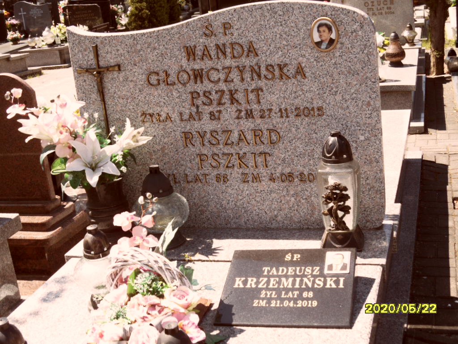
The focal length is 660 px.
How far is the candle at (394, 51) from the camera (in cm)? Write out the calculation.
Endpoints: (397, 33), (389, 66)
Real size ≈ 22.0 cm
Size in the image = sqrt((397 - 389)^2 + (66 - 33)^2) = 34 px
Distance = focal length * real size / size in the image = 660 * 22.0 / 34 = 427.1 cm
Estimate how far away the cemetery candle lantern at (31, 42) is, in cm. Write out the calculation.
Endpoints: (30, 34), (33, 48)
Real size ≈ 20.1 cm
Size in the image = sqrt((33 - 30)^2 + (48 - 34)^2) = 14 px
Distance = focal length * real size / size in the image = 660 * 20.1 / 14 = 947.6 cm
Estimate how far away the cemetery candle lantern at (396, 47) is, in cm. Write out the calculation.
Endpoints: (397, 34), (390, 66)
Real size ≈ 22.0 cm
Size in the image = sqrt((397 - 390)^2 + (66 - 34)^2) = 33 px
Distance = focal length * real size / size in the image = 660 * 22.0 / 33 = 440.0 cm
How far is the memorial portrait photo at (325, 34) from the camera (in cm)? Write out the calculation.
Endpoints: (324, 17), (324, 51)
Real size ≈ 11.6 cm
Size in the image = 51 - 17 = 34 px
Distance = focal length * real size / size in the image = 660 * 11.6 / 34 = 225.2 cm
